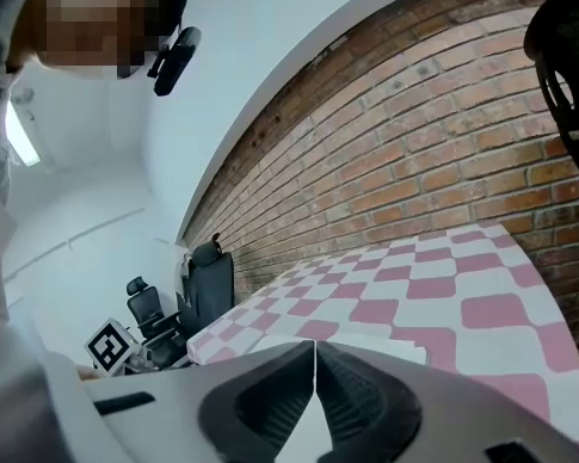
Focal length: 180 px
**Give the depth of the notebook seen at (387, 344) relative to the camera. In centimeters, please.**
18.1

**Find the distance between pixel (226, 341) and the camera. In centimeters, please.**
39.3

**How far into the scene is pixel (340, 213), counting from the camera (centimeters)?**
65.8

**What's the as-the-crow-flies distance from pixel (374, 201) to the notebook seen at (387, 344) (centimeters)?**
47.4

**Estimate the distance between the camera and pixel (302, 166). In centimeters, please.**
71.5

**Camera-wise, pixel (239, 260) or pixel (248, 365), which is closer?**
pixel (248, 365)

